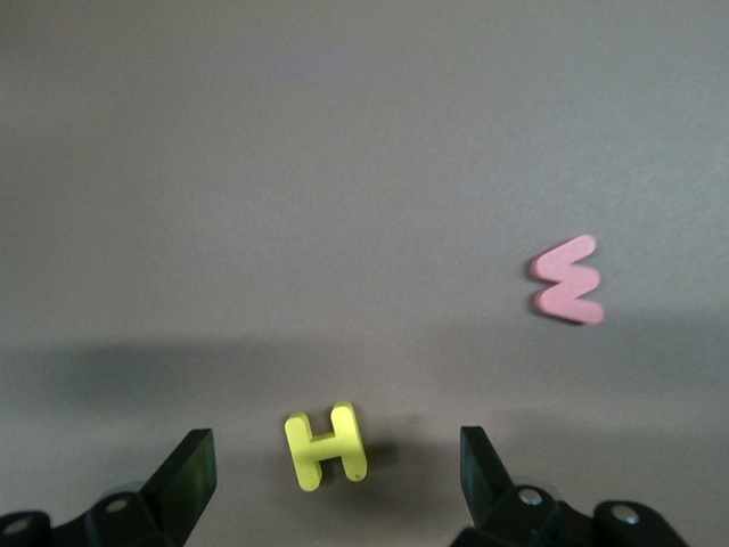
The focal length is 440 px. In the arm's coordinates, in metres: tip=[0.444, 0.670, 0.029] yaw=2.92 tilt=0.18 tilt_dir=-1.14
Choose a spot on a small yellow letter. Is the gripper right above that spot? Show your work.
Small yellow letter: pixel (310, 449)
Where the gripper would land: (346, 419)
Gap right in the picture ≈ -0.016 m
Gap up in the picture ≈ -0.013 m
Picture right, in the arm's axes = (cos(yaw), sin(yaw)) = (cos(2.92), sin(2.92)) = (-0.976, 0.220)
Picture up, in the arm's axes = (-sin(yaw), cos(yaw)) = (-0.220, -0.976)
Move = gap right × picture right + gap up × picture up = -0.016 × (-0.976, 0.220) + (-0.013) × (-0.220, -0.976) = (0.018, 0.009) m
Target = tip + move = (0.444, 0.670) + (0.018, 0.009) = (0.462, 0.679) m
Length of the move = √(0.018² + 0.009²) = 0.02012 m
Lined up (within 0.02 m)? 0.02012 ≥ 0.02, so no
